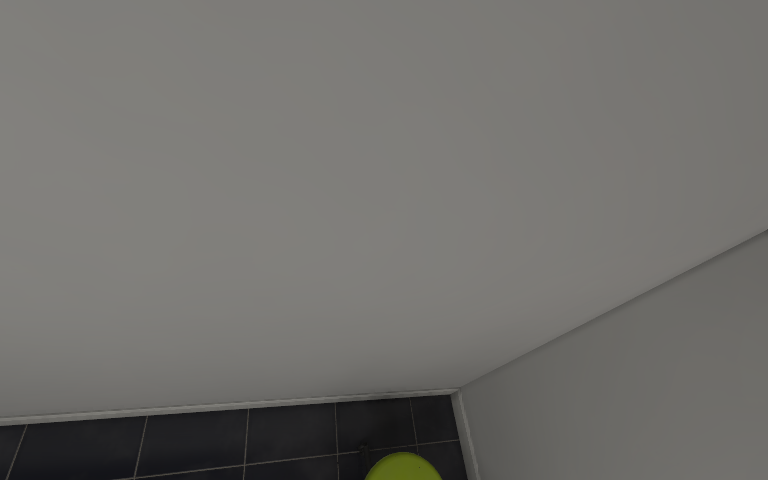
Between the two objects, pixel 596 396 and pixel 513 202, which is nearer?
pixel 513 202

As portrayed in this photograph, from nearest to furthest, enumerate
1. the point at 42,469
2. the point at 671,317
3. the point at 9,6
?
the point at 9,6 < the point at 671,317 < the point at 42,469

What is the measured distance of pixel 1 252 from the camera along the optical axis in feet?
1.858

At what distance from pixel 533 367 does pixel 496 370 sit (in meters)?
0.247

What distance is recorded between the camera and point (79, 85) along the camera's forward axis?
1.203 feet

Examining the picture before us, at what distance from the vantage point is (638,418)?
106.9 cm

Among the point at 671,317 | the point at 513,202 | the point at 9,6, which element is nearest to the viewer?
the point at 9,6

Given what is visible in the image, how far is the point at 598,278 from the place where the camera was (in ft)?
3.111

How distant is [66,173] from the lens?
17.94 inches

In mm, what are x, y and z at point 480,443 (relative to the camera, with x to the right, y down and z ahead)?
(464, 979, 1760)

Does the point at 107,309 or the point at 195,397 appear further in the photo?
the point at 195,397

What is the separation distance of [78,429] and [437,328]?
1497 mm

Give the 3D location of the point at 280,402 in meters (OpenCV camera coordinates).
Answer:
(-0.469, 0.737, 1.659)

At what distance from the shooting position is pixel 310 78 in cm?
39.1

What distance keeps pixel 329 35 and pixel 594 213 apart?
0.574m

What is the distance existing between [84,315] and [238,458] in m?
1.112

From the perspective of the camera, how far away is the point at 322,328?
1001 millimetres

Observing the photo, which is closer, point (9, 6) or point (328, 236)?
point (9, 6)

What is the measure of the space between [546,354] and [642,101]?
1166 mm

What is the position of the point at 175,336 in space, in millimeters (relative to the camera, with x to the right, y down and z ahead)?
(-525, 243, 922)

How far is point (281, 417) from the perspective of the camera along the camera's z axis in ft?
5.587

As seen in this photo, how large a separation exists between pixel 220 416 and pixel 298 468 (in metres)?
0.415

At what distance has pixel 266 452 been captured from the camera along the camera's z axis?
160.9 cm
